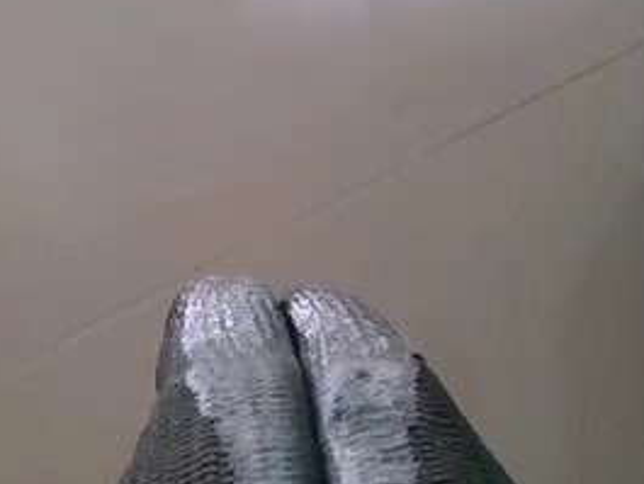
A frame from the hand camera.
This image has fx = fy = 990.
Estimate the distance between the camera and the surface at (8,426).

393 mm.

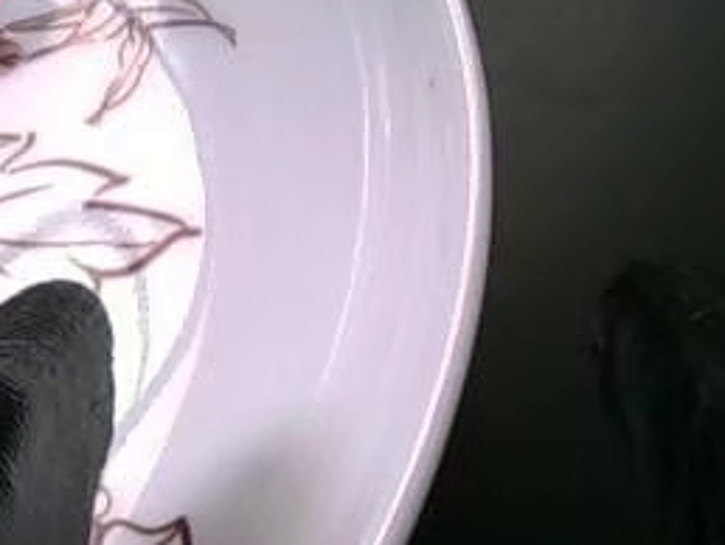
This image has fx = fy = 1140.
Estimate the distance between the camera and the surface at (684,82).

169 mm.

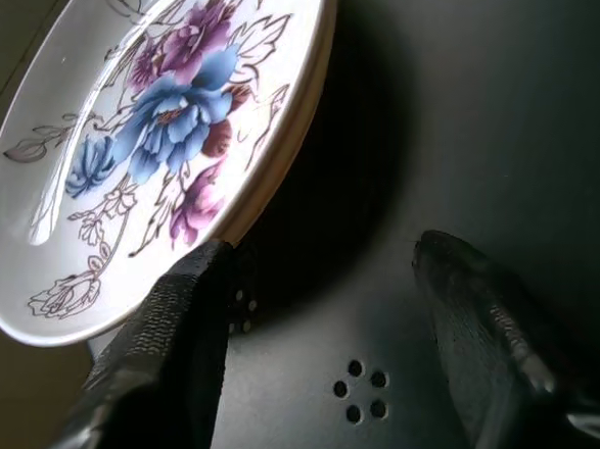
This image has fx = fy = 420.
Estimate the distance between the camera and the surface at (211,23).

197 mm.

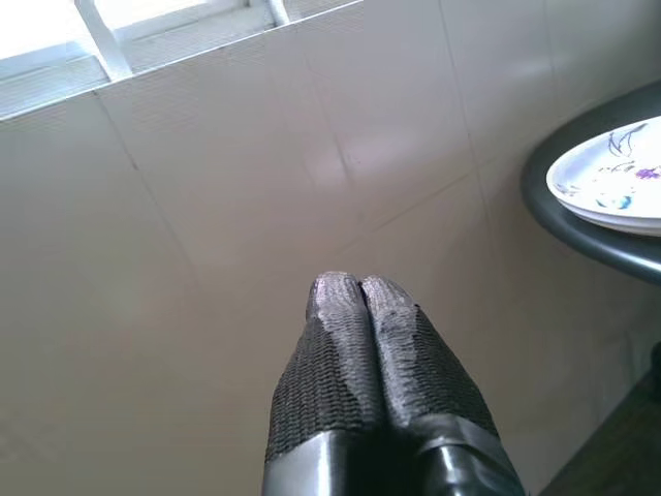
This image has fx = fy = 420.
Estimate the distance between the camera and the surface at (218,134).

376 mm.

